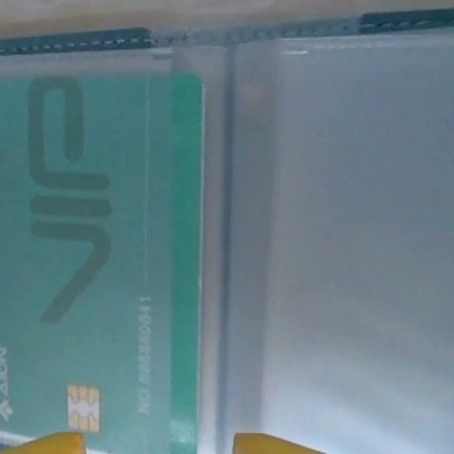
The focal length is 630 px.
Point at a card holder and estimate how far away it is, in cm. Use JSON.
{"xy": [429, 299], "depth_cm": 11.7}
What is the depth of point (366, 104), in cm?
11.7
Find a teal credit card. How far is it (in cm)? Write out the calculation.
Location: (90, 160)
Endpoints: (86, 75), (86, 435)
Apparent size = 435 - 75 = 360 px
Physical size ≈ 8.2 cm
Distance from the camera = focal length * physical size / apparent size = 630 * 8.2 / 360 = 14.3 cm
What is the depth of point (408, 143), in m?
0.115
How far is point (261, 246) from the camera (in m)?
0.127
